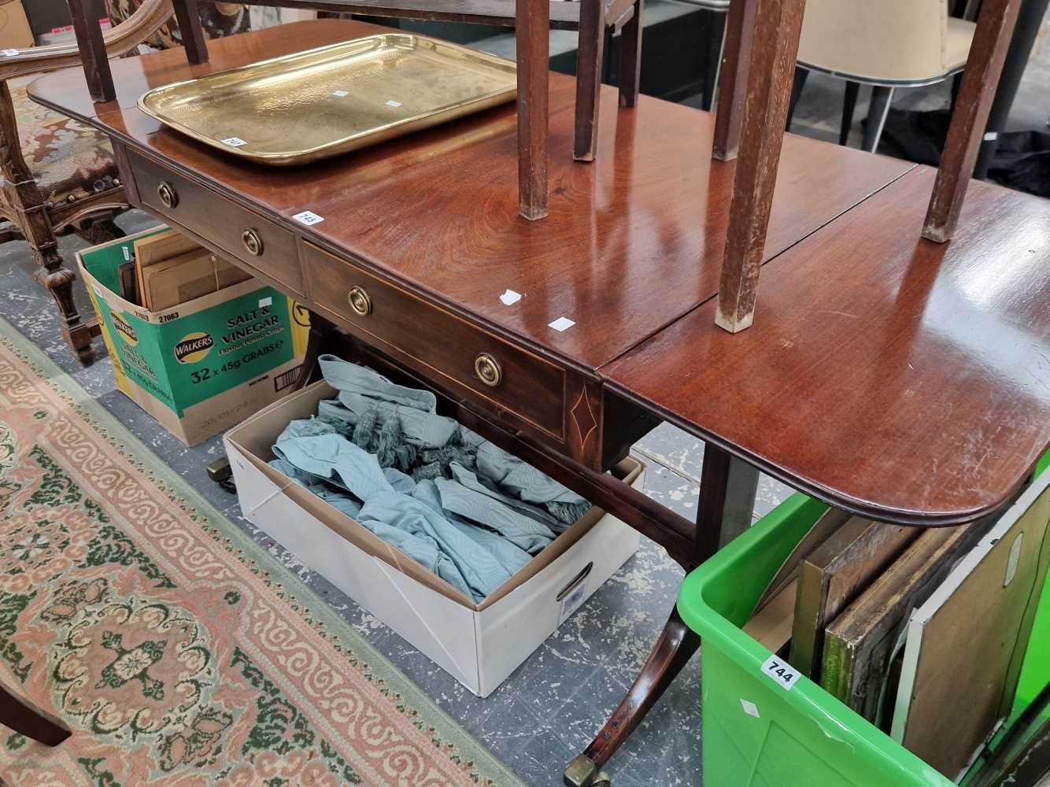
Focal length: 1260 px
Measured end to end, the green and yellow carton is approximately 0.39 meters.
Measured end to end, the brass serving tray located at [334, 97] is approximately 0.54 meters.
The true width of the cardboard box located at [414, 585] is 0.52 meters.
